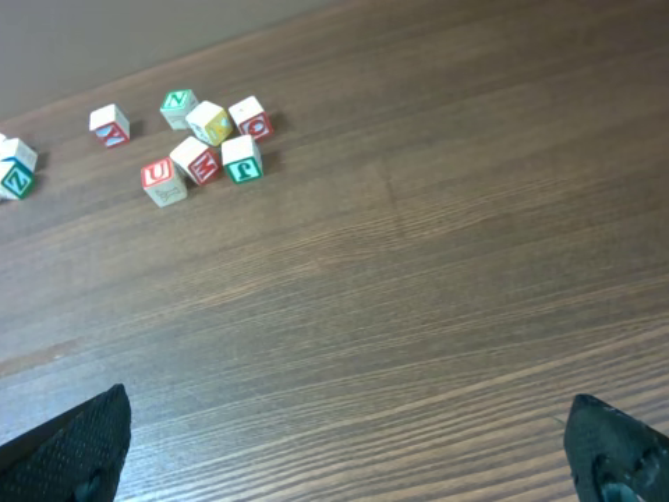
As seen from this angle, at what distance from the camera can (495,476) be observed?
0.267 meters

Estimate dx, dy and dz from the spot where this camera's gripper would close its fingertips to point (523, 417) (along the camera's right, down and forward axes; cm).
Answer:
(11.6, 7.0, 18.5)

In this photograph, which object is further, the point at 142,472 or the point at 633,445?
the point at 142,472

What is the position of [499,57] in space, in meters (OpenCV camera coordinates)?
(0.169, -0.197, 0.454)

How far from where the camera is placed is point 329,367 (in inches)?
12.83

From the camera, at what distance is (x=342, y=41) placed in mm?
527

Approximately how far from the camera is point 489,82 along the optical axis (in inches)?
17.27

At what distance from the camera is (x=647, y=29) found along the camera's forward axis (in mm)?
428

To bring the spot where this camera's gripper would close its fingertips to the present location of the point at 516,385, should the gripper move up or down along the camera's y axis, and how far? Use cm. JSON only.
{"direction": "down", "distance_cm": 5.3}

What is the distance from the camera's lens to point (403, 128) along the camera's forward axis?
1.417 ft

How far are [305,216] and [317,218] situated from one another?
0.41 inches

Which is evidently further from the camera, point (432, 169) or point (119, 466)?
point (432, 169)

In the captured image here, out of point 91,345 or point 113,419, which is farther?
point 91,345

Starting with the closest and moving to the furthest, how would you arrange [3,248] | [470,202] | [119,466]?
[119,466]
[470,202]
[3,248]

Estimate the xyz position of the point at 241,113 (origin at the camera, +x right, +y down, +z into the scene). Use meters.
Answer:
(-0.092, -0.137, 0.453)

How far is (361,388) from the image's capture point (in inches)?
12.31

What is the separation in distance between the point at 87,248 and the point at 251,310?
19.6cm

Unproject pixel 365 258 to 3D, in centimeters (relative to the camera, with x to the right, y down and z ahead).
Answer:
(2.6, 0.6, 36.6)

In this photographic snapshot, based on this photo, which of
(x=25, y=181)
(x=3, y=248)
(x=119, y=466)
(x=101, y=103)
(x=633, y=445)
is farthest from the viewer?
(x=101, y=103)

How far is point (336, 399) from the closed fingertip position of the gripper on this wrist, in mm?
228

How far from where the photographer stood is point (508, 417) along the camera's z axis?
11.10 inches

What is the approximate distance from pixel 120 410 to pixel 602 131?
0.418 meters

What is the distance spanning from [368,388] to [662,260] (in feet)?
0.743

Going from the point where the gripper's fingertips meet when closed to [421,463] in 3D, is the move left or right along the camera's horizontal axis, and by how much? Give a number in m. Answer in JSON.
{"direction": "right", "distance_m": 0.052}

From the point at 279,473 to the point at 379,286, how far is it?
0.485 ft

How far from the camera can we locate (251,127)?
455 mm

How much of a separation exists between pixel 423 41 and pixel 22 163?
1.528 feet
